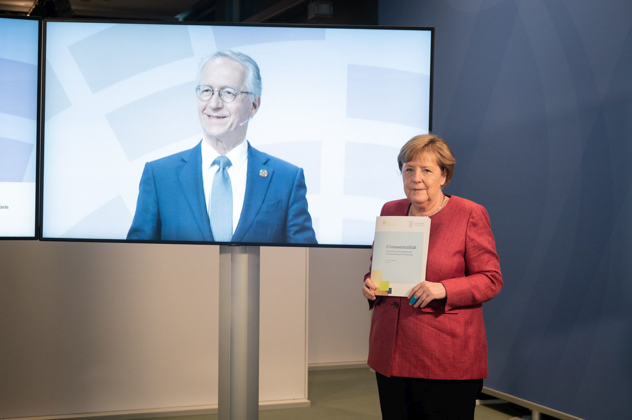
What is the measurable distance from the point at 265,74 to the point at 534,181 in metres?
2.17

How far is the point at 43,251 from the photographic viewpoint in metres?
3.62

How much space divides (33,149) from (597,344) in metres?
3.18

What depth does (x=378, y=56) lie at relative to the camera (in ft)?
8.11

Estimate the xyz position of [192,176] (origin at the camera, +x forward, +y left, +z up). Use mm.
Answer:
(2430, 537, 144)

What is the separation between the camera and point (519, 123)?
388 centimetres

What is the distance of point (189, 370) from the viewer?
389cm

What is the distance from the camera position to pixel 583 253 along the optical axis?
3.37 metres

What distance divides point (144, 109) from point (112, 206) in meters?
0.45

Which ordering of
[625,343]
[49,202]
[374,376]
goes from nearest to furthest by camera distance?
[49,202]
[625,343]
[374,376]

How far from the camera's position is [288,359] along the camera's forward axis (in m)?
4.12

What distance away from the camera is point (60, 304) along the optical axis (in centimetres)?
365

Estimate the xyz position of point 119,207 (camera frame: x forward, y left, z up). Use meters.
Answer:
(2.43, 0.86, 0.01)

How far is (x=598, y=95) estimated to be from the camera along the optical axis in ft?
10.8

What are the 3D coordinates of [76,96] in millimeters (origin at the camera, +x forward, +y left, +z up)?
(2449, 1047, 498)

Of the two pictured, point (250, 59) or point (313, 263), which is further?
point (313, 263)

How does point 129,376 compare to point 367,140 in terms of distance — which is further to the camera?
point 129,376

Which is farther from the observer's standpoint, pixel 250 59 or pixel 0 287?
pixel 0 287

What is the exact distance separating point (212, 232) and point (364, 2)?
4276 mm

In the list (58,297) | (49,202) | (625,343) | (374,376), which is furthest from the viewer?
(374,376)

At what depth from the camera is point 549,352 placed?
3.58m

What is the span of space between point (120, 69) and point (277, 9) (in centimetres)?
362

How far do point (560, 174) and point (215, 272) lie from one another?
240 cm
